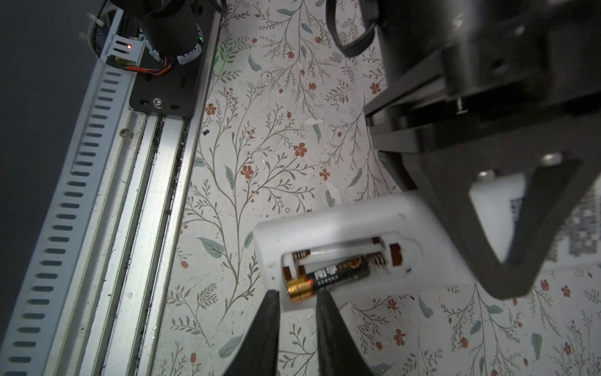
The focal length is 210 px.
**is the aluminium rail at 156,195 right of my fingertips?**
no

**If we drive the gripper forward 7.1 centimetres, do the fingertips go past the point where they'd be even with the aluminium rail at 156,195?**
no

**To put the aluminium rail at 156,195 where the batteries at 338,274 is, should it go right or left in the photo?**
right

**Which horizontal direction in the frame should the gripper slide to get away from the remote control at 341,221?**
left

